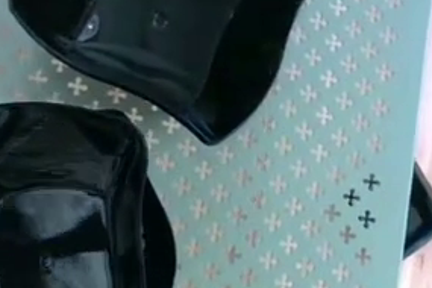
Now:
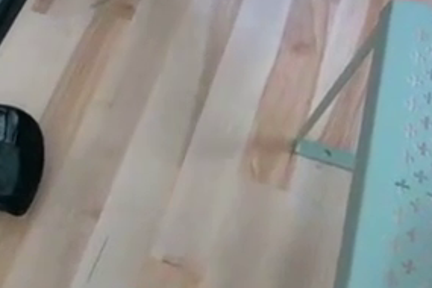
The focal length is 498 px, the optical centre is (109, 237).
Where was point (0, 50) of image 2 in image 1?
out of view
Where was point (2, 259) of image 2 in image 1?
out of view
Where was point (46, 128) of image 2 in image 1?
out of view
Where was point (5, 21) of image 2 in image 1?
out of view
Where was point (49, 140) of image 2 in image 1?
out of view
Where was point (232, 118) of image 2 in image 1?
out of view
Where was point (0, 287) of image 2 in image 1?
out of view
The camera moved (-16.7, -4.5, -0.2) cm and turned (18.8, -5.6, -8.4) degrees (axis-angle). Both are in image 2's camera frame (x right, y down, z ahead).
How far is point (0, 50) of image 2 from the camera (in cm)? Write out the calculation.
Match in image 1: out of view, so can't triangulate
Estimated depth: about 43.1 cm
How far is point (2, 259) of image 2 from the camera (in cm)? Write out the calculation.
Match in image 1: out of view, so can't triangulate
Estimated depth: about 36.6 cm
